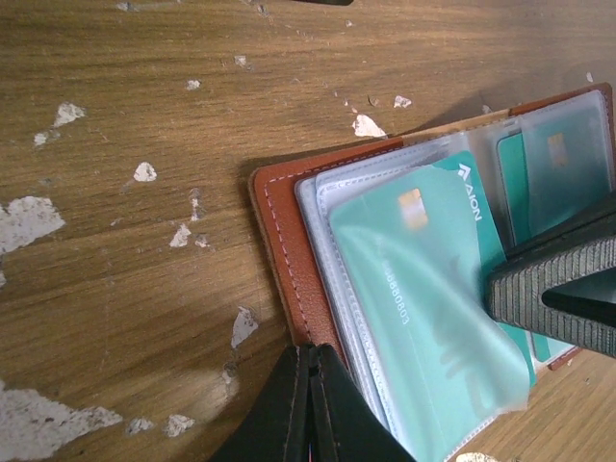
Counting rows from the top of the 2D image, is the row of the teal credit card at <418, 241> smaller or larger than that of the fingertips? smaller
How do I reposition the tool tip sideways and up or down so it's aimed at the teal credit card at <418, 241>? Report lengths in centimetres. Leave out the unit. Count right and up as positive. 3.1, 2.4
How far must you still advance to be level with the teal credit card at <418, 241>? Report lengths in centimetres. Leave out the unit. 2.5
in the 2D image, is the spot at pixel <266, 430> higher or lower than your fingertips lower
